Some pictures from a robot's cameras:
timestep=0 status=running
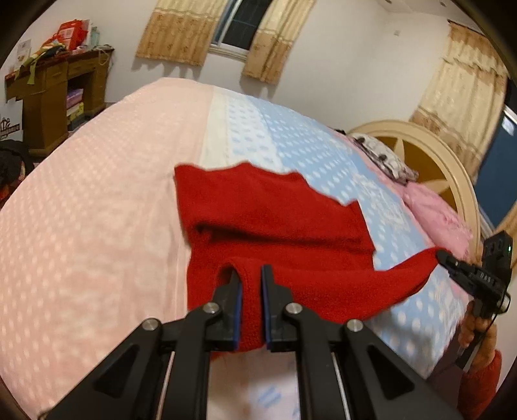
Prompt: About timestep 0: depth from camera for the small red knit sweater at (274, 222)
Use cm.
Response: 30.8 cm.

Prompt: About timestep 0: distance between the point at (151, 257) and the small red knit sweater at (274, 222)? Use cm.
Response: 18.8 cm.

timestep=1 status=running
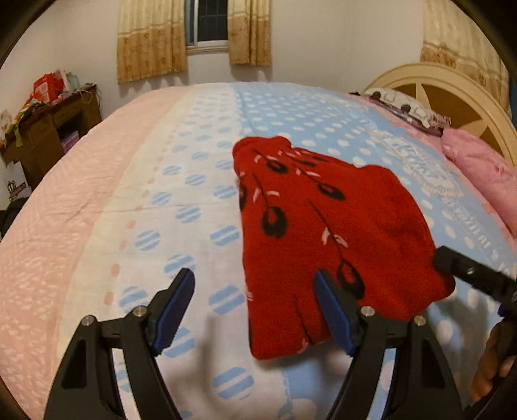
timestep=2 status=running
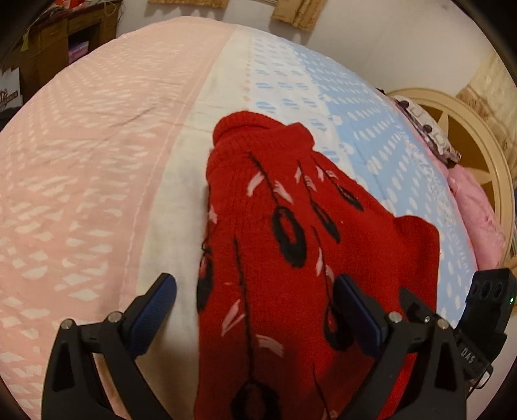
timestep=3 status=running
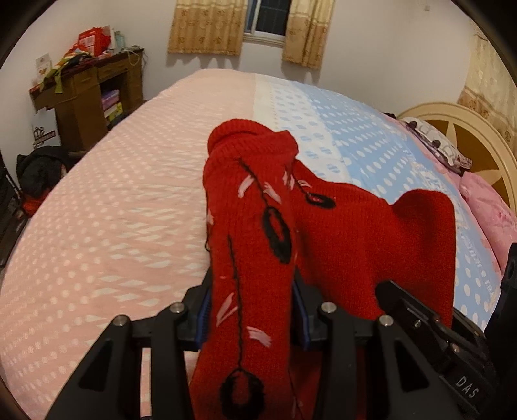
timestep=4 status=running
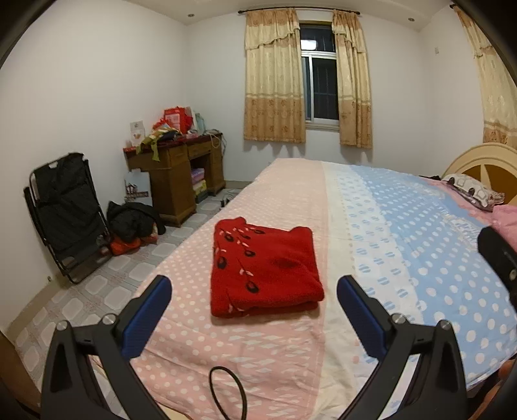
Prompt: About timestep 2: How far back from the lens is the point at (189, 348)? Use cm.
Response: 9.8 cm.

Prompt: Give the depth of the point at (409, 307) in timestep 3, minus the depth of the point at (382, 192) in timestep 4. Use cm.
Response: -76.9 cm.

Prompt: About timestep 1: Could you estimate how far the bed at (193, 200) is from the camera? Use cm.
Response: 25.4 cm.

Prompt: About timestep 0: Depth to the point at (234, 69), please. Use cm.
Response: 165.8 cm.

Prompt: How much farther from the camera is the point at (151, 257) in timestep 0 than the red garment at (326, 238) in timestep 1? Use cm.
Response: 6.7 cm.

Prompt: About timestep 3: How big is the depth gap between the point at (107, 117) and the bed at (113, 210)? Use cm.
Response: 103.3 cm.

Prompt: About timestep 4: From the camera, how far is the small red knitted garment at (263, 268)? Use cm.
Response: 34.5 cm.

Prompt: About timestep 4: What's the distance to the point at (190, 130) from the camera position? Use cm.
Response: 216.6 cm.

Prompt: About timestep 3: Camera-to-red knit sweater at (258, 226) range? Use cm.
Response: 10.4 cm.

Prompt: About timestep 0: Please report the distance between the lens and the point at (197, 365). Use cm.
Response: 4.5 cm.

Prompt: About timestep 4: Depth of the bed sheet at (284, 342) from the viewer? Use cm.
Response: 25.8 cm.

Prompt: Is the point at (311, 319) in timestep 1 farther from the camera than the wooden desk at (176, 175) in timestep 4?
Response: No.

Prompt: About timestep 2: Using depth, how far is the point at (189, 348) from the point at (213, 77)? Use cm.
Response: 34.2 cm.

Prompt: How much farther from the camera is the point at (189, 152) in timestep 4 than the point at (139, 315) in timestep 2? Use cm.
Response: 178.1 cm.

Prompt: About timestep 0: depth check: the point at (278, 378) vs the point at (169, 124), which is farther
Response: The point at (169, 124).

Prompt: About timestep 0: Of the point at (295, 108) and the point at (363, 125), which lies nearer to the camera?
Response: The point at (363, 125).

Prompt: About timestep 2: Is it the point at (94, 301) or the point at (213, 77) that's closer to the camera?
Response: The point at (94, 301).

